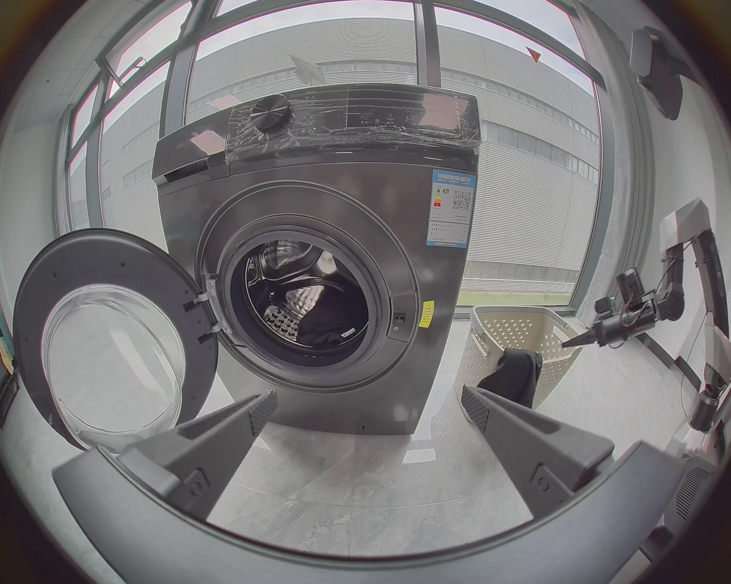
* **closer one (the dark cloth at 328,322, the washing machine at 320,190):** the washing machine
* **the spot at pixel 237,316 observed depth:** 14.6 inches
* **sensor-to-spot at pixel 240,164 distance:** 9.3 inches
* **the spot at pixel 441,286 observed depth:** 12.3 inches
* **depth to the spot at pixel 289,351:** 18.1 inches
